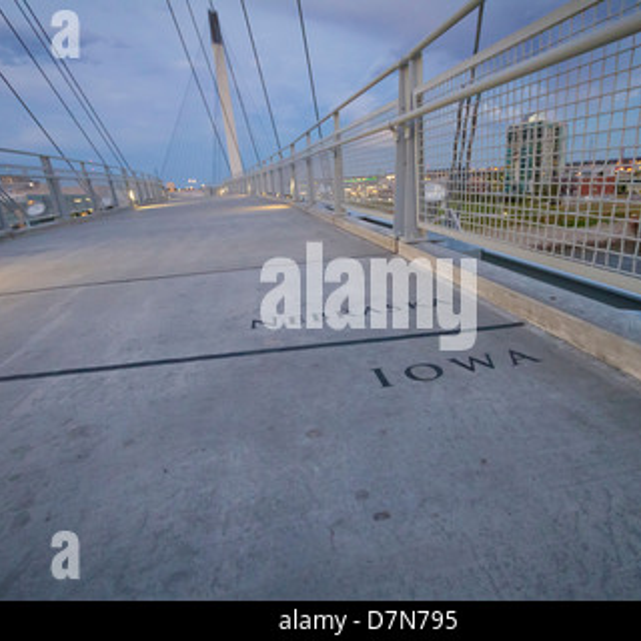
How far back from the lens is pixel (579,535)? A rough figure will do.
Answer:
147 centimetres, roughly.
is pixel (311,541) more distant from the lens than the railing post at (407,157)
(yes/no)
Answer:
No.
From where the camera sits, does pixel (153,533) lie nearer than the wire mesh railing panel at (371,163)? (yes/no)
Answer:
Yes.
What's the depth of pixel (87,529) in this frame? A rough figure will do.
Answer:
It's 152 centimetres away.
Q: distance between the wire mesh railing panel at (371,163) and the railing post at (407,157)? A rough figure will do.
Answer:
Close to 100 centimetres.
